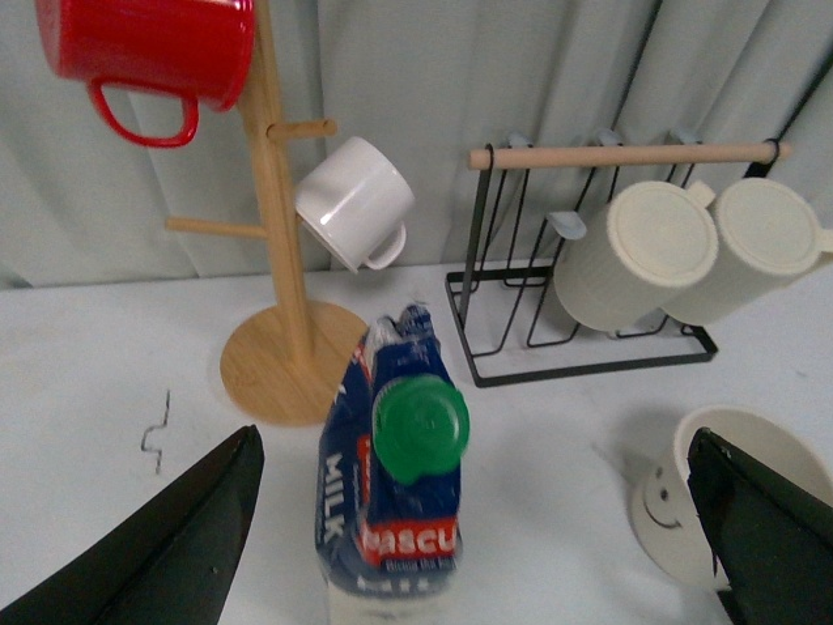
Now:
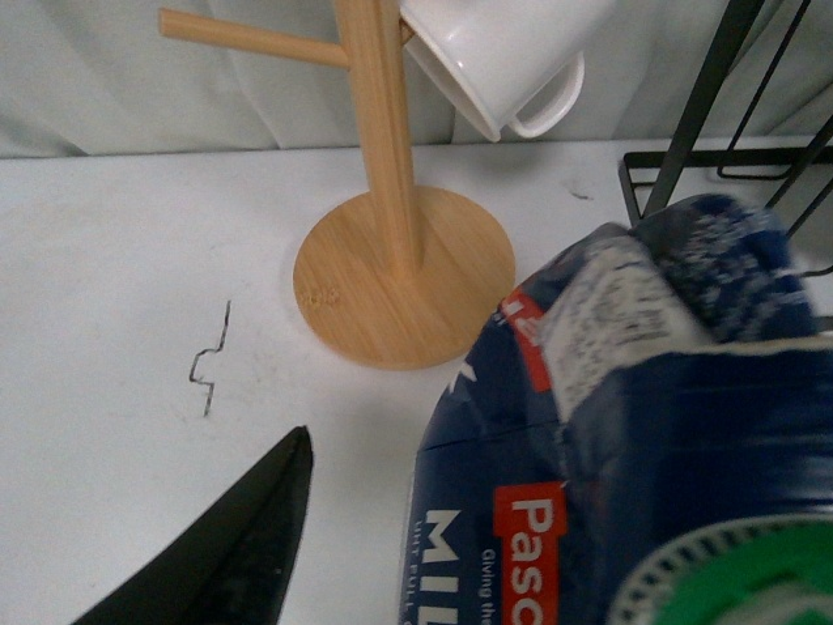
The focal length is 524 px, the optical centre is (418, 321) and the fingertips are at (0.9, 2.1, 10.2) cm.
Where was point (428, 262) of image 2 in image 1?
[318, 352]
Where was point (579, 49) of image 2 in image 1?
[400, 220]
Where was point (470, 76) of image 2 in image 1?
[336, 240]
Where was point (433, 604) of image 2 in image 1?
[331, 498]
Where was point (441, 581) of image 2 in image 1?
[335, 487]
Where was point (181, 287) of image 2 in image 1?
[127, 383]
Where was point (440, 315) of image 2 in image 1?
[328, 386]
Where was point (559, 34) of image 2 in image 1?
[385, 215]
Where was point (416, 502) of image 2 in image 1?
[321, 460]
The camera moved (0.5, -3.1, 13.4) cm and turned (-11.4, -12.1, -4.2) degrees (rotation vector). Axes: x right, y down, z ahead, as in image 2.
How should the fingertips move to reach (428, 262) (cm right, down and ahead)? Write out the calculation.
Match in image 1: (318, 352)
Lens distortion: small, but the point shifts too little to triangulate reliably
Depth by eye ≈ 29.7 cm
Right of the camera = (x - centre x) * depth / focal length = (428 - 418) * 29.7 / 524 = 0.6 cm
Down from the camera = (y - centre y) * depth / focal length = (262 - 321) * 29.7 / 524 = -3.3 cm
Offset = (right, down, depth) - fingertips = (0.6, -3.3, 29.7) - (0.9, 2.1, 10.2) = (-0.3, -5.4, 19.5) cm
Would closing now pinch that exact spot? no
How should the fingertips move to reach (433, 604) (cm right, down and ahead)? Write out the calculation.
Match in image 1: (331, 498)
Lens distortion: small
Without the rotation = (331, 498) rotated by (11.4, 12.1, 4.2) degrees = (436, 383)
Parallax in y = 383 - 604 = -221 px
Pixels from centre = 383 - 321 = 62 px
Depth = (focal length * move down - pixels from centre * move ahead) / parallax = (524 * (-3.1) - 62 * 13.4) / (-221) = (-1624.4 - 830.8) / (-221) = -2455.2 / (-221) = 11.1 cm
Right of the camera = (x - centre x) * depth / focal length = (433 - 418) * 11.1 / 524 = 0.3 cm
Down from the camera = (y - centre y) * depth / focal length = (604 - 321) * 11.1 / 524 = 6.0 cm
Offset = (right, down, depth) - fingertips = (0.3, 6.0, 11.1) - (0.9, 2.1, 10.2) = (-0.6, 3.9, 0.9) cm
Would closing now pinch that exact spot? no
